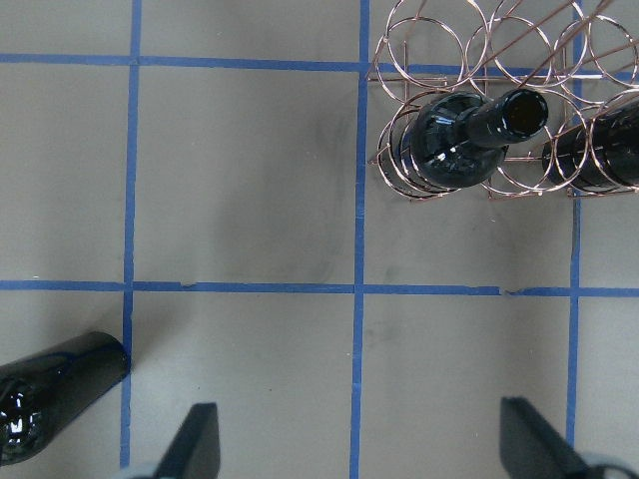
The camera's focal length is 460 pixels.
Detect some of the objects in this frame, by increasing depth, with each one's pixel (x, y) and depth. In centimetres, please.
1. dark glass bottle: [458, 140]; 31.3 cm
2. dark glass bottle: [41, 393]; 33.8 cm
3. dark glass bottle: [615, 136]; 37.9 cm

